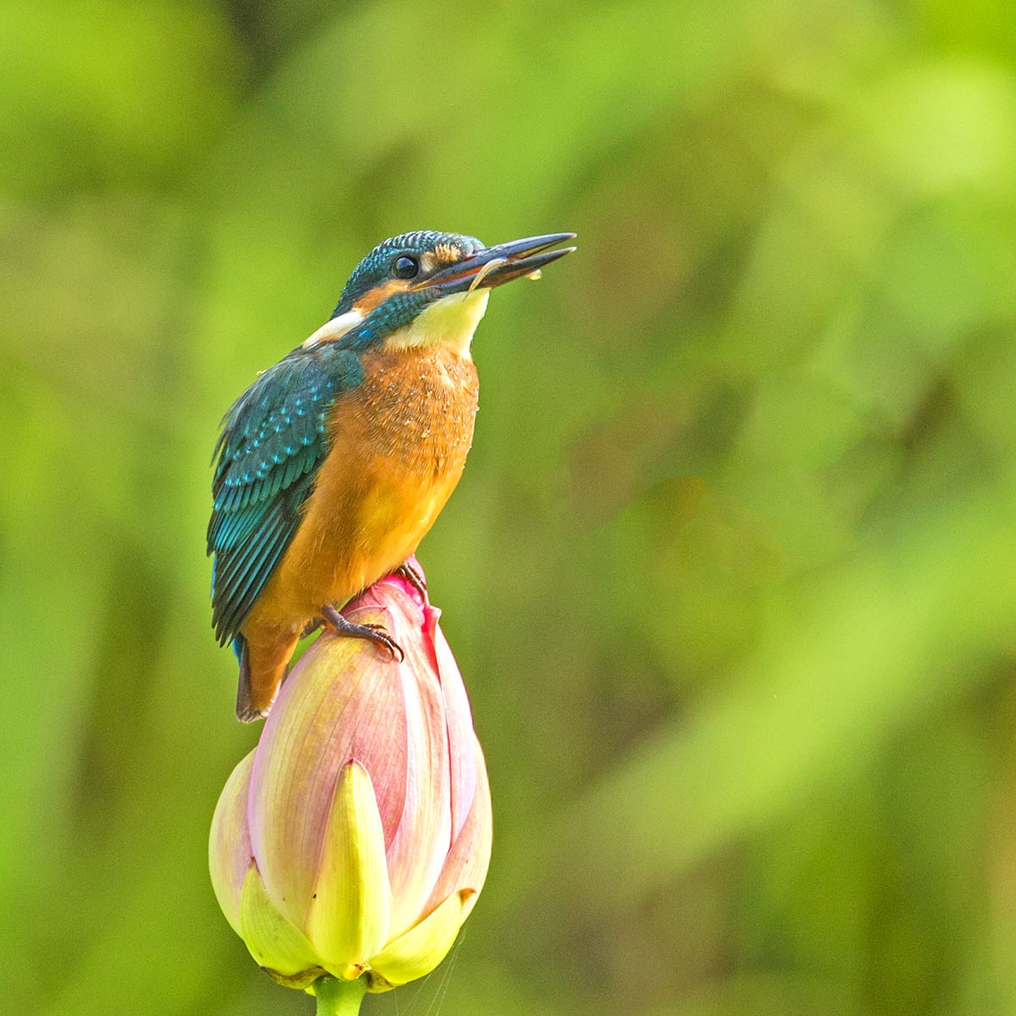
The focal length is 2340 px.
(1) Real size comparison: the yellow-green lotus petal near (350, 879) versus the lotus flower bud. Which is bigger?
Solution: lotus flower bud
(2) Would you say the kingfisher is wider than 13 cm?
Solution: no
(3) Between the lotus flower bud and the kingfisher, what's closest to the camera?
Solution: lotus flower bud
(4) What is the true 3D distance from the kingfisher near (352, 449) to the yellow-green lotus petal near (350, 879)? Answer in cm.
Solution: 13.7
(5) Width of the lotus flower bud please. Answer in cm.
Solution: 6.0
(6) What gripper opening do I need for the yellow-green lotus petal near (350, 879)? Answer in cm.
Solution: 1.6
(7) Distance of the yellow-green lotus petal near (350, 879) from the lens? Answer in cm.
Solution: 51.6
